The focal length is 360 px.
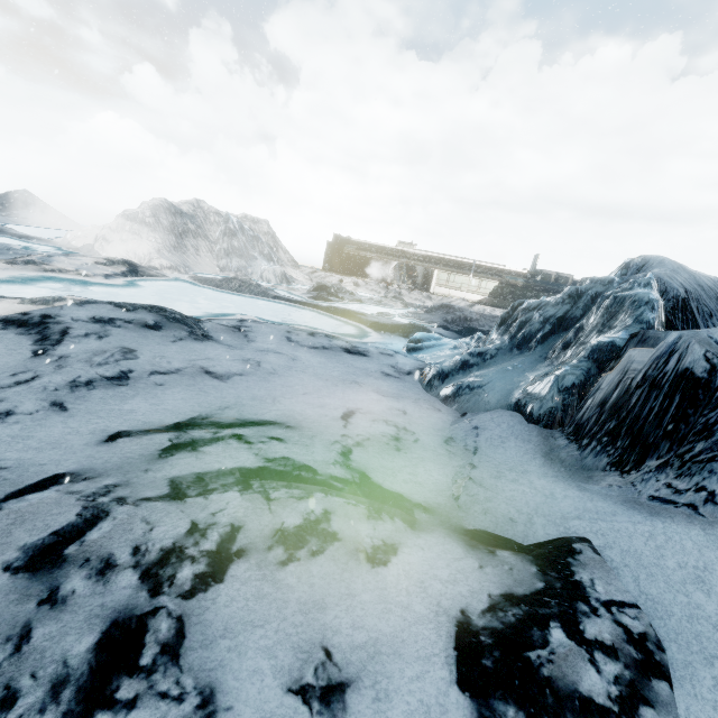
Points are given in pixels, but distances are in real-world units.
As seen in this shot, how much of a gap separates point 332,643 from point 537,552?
273cm

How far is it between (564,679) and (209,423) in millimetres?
5796

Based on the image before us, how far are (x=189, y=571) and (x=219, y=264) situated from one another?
1281 inches

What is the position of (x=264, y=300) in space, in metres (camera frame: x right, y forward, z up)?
(-6.00, 22.73, 3.73)

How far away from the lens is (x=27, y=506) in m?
3.84

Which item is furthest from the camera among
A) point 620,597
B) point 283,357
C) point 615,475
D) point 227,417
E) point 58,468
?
point 283,357

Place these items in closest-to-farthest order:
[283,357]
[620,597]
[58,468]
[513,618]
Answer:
1. [513,618]
2. [620,597]
3. [58,468]
4. [283,357]

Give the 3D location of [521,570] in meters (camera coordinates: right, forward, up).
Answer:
(1.82, 4.02, -2.37)

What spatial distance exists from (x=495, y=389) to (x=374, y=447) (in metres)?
4.25

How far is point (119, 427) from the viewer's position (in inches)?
234

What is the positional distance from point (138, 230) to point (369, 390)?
26371 millimetres

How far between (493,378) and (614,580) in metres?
6.10

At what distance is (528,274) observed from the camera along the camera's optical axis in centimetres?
4175

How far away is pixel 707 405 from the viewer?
516cm

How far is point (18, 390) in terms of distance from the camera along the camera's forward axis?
6250 mm

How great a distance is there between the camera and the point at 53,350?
8.05 meters

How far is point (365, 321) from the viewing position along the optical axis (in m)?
20.8

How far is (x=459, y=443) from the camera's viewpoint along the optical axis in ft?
25.0

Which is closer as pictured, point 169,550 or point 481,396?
point 169,550

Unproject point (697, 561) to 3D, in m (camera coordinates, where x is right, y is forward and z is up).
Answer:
(3.74, 3.97, -2.24)

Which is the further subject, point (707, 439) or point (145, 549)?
point (707, 439)

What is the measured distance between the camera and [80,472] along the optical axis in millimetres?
4547

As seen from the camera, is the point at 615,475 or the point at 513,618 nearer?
the point at 513,618
